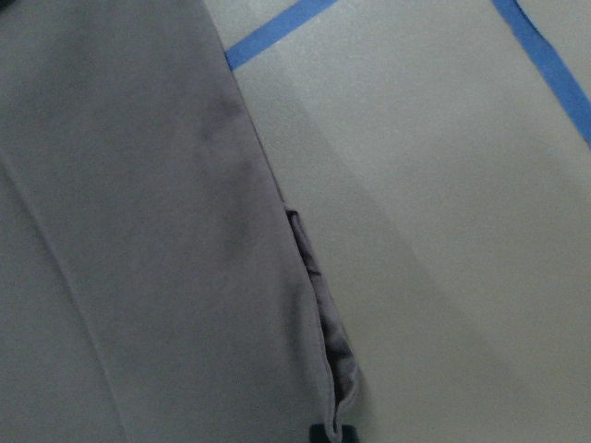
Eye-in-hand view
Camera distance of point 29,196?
From the viewpoint of this photo, point 29,196 is 22 centimetres away.
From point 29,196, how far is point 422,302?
A straight line from point 29,196 to point 422,302 would be 20 centimetres long.
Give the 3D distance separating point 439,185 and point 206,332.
The distance from point 439,185 to point 206,332 is 12 centimetres.
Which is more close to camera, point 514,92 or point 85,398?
Comparing how far point 514,92 and point 85,398 are from the camera, the nearer is point 514,92.
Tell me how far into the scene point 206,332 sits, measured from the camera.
From the lens, point 206,332 is about 20 centimetres away.
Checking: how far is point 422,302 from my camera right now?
The depth of point 422,302 is 18 centimetres.
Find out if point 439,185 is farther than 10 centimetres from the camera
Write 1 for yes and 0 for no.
1
